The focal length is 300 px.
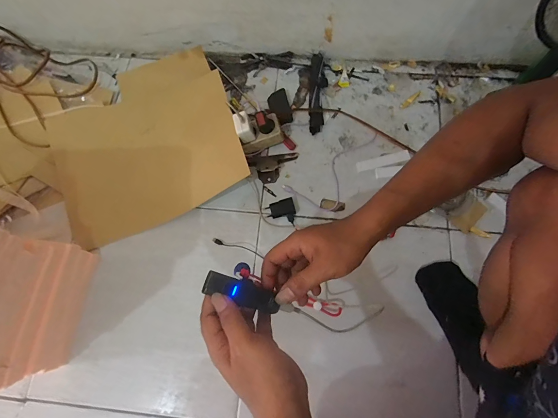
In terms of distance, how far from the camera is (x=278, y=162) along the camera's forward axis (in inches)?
26.65

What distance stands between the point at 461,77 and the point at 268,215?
590 millimetres

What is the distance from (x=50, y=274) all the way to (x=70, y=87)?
0.468m

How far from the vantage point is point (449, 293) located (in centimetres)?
57.8

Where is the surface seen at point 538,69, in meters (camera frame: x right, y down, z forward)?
(0.496, -0.266, 0.566)

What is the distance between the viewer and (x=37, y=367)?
481mm

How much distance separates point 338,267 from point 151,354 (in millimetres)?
458

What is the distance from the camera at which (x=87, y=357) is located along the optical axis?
1.858 feet

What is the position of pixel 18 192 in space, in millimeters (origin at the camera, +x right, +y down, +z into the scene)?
(-566, -36, 644)

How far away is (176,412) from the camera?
54.1cm

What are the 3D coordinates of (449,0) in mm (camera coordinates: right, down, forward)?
(355, -434, 617)

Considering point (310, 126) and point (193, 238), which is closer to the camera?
point (193, 238)

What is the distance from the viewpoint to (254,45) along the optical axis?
2.404 ft

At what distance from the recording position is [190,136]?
69.4 cm

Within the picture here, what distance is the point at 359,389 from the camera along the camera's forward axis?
54.0 cm

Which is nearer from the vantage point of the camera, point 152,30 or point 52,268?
point 52,268

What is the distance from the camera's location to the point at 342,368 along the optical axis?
0.553 meters

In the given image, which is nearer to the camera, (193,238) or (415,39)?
(193,238)

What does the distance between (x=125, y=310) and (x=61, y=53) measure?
0.689 metres

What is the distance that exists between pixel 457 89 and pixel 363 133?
0.872 feet

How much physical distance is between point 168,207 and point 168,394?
1.211 ft

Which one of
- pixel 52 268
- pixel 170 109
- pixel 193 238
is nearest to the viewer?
pixel 52 268

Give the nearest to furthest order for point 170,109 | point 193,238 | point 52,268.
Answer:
point 52,268
point 193,238
point 170,109
